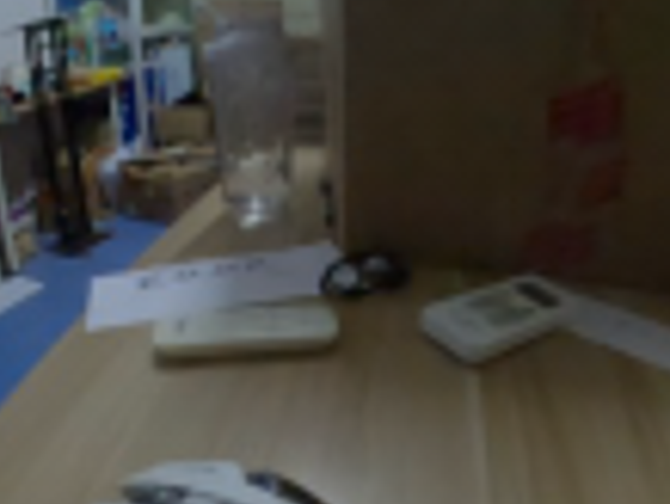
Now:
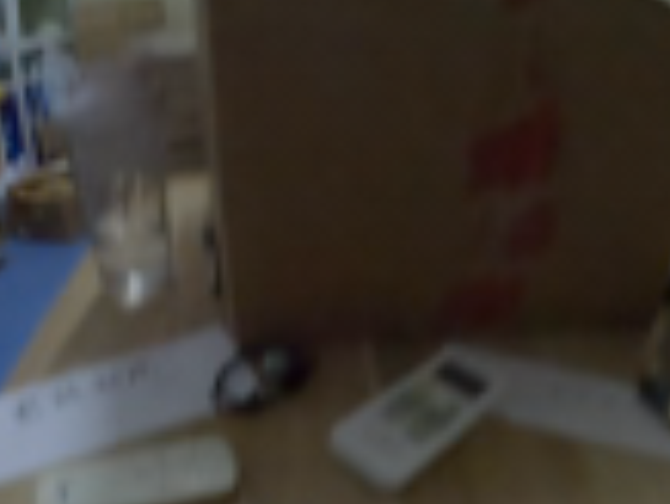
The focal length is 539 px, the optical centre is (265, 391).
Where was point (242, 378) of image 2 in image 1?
[347, 273]
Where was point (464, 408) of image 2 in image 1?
[538, 311]
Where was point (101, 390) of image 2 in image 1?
[220, 273]
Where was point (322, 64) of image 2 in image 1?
[432, 20]
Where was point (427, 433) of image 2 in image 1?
[505, 321]
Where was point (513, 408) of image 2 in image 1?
[582, 327]
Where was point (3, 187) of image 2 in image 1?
[115, 164]
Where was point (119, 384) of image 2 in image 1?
[237, 270]
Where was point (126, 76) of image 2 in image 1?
[267, 26]
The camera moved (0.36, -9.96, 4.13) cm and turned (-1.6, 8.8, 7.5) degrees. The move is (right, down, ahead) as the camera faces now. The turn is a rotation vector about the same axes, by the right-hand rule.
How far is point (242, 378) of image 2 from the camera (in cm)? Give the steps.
Match in image 1: (347, 273)
Lens distortion: small
Corrected for the turn = (347, 273) rotated by (1.6, -8.8, -7.5) degrees = (247, 254)
Disparity in y = 254 - 378 = -124 px
Pixels from centre = 254 - 391 = -137 px
Depth = (focal length * move down - pixels from centre * move ahead) / disparity = (539 * (-9.96) - (-137) * 4.13) / (-124) = (-5368.44 - (-565.81)) / (-124) = -4802.63 / (-124) = 38.7 cm
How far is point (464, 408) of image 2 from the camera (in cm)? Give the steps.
Match in image 1: (538, 311)
Lens distortion: too large to triangulate
Depth: about 33.2 cm
